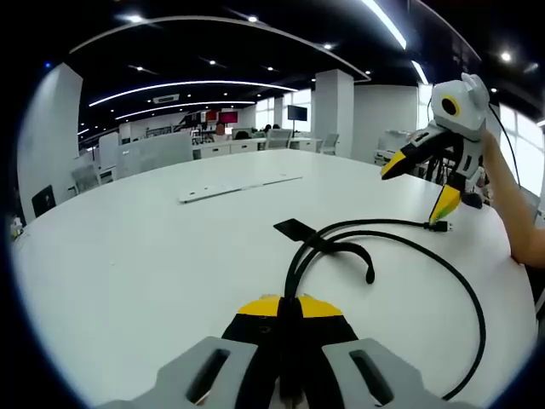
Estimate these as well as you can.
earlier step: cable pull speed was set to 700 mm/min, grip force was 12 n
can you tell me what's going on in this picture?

a gripper looks out over a big white table with a black cable on it, while another white, black and yellow gripper at the right reaches for the cable's end, with an office in the background.

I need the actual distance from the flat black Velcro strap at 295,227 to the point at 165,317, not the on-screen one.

176 millimetres

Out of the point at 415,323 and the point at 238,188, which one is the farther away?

the point at 238,188

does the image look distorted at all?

yes, it has a strong fisheye look with curved lines and dark corners.

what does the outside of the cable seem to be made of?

it looks like black rubber or soft plastic.

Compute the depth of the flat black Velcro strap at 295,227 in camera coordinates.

226 millimetres

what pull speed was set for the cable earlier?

it was set to 700 mm/min.

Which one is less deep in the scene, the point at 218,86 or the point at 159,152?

the point at 159,152

